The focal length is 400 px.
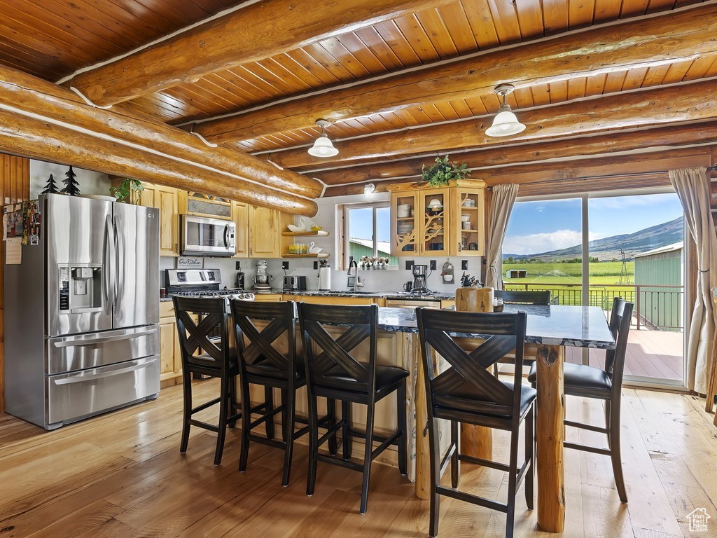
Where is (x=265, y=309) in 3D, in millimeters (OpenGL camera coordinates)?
(-528, -233, -2293)

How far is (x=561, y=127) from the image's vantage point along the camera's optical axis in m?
3.45

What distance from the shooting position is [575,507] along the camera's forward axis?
2141mm

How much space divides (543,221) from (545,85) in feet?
6.97

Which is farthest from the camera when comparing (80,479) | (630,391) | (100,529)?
(630,391)

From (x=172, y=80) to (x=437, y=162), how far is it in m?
3.06

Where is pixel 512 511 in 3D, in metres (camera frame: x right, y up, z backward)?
(0.66, -1.04, -1.73)

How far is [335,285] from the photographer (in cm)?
596

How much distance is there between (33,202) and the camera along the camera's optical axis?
3270 mm

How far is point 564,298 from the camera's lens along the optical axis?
480cm

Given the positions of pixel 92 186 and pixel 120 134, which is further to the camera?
pixel 92 186

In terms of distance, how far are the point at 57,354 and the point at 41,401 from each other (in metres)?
0.40

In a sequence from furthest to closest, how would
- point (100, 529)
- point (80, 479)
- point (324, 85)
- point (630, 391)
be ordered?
point (630, 391) → point (324, 85) → point (80, 479) → point (100, 529)

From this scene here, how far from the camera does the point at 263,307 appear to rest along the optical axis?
229 centimetres

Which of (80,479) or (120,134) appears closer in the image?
(80,479)

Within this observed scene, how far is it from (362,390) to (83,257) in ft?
9.00

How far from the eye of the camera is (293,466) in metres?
2.59

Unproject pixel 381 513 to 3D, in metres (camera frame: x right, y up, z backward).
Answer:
(0.12, -1.27, -2.10)

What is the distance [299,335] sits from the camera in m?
2.78

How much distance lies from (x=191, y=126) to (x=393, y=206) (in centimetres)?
252

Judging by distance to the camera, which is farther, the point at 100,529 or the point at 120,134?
the point at 120,134

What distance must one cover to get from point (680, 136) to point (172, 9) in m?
4.33

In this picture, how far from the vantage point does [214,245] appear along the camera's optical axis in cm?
496
